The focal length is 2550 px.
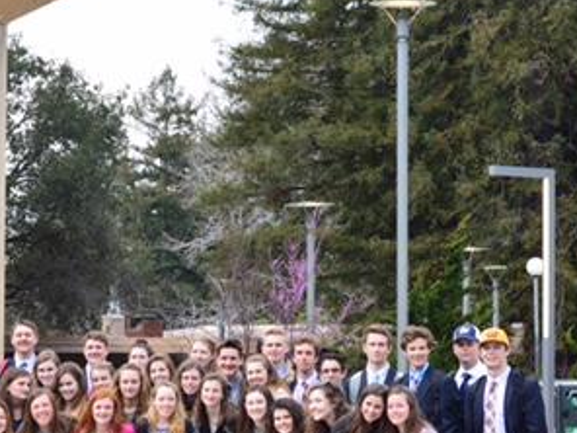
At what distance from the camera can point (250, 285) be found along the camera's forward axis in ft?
252

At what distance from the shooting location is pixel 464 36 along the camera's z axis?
63.9 metres

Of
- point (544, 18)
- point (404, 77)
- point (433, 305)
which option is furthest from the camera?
point (544, 18)

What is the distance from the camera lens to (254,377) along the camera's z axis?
1762 cm

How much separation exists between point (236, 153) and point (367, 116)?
9112mm

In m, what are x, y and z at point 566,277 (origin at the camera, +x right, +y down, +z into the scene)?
(6.56, 1.45, 60.80)

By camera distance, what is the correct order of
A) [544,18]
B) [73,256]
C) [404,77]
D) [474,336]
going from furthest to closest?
[73,256], [544,18], [404,77], [474,336]

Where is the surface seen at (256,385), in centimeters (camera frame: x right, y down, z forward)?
(-22, 115, 1747)

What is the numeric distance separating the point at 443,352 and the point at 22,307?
3151 cm

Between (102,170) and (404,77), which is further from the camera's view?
(102,170)

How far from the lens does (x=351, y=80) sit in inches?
2631

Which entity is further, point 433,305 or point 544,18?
point 544,18

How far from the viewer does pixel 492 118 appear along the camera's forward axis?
62652 mm

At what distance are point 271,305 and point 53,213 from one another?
23.5ft

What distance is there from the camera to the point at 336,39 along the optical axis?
69.3 metres

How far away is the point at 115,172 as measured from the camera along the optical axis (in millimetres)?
76584

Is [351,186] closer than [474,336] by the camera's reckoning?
No

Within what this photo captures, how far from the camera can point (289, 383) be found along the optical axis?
18292 mm

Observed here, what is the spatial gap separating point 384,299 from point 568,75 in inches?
339

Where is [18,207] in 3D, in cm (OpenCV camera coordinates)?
(-787, -26, 7420)

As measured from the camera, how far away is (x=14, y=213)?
243 ft

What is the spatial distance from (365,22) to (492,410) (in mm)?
53086

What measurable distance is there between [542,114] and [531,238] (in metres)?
3.42
